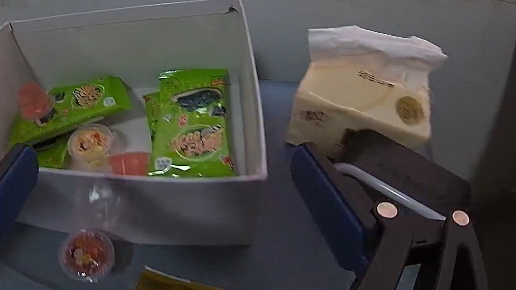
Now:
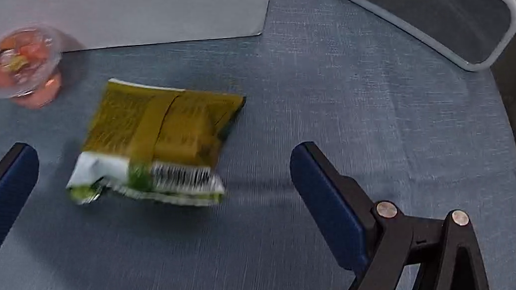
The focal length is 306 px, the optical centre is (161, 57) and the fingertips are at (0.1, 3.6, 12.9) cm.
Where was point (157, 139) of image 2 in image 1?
out of view
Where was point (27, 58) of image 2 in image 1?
[92, 257]
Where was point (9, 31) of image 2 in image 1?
[79, 232]
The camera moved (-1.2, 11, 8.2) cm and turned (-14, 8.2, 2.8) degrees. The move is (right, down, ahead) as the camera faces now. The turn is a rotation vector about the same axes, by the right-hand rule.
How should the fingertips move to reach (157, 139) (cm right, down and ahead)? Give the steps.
In image 1: out of view, so can't triangulate
Depth by eye ≈ 11.6 cm
Right of the camera = (x − centre x) × depth / focal length = (157 − 161) × 11.6 / 306 = -0.2 cm
Down from the camera = (y − centre y) × depth / focal length = (139 − 57) × 11.6 / 306 = 3.1 cm
From the fingertips = (right, down, depth) − fingertips = (-0.2, 3.1, 11.6) − (0.1, 3.6, 12.9) = (-0.3, -0.5, -1.3) cm
Between the fingers? yes
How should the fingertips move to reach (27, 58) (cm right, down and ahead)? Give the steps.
In image 1: (92, 257)
Lens distortion: too large to triangulate
Depth by eye ≈ 14.2 cm
Right of the camera ≈ -6.7 cm
Down from the camera ≈ 0.0 cm
From the fingertips = (right, down, depth) − fingertips = (-6.7, 0.0, 14.2) − (0.1, 3.6, 12.9) = (-6.8, -3.6, 1.3) cm
Between the fingers? no
